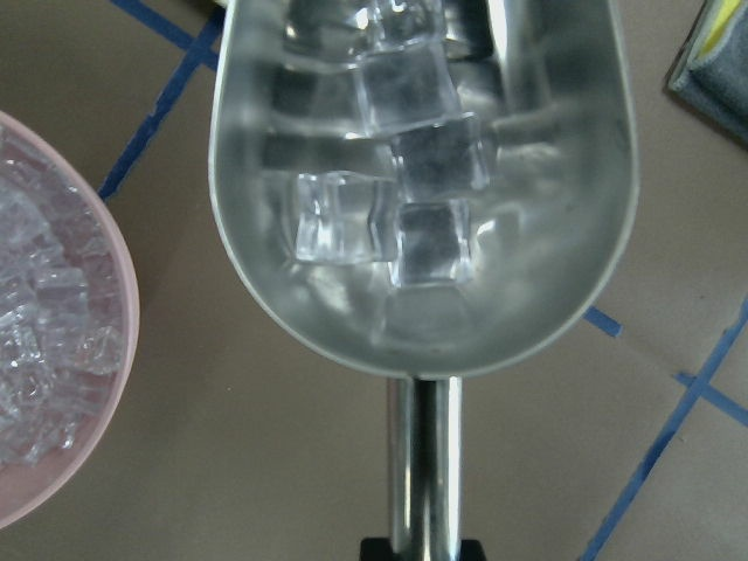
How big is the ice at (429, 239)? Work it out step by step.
Real size ≈ 2.2 cm
Edge pixels: (427, 204), (432, 284)
Size in the image = sqrt((432 - 427)^2 + (284 - 204)^2) = 80 px
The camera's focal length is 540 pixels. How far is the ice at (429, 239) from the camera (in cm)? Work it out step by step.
Distance = focal length * real size / size in the image = 540 * 2.2 / 80 = 14.8 cm
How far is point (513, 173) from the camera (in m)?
0.151
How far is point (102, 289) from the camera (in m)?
0.259
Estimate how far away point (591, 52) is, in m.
0.142
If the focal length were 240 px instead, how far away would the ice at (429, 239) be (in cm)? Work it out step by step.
Distance = focal length * real size / size in the image = 240 * 2.2 / 80 = 6.6 cm
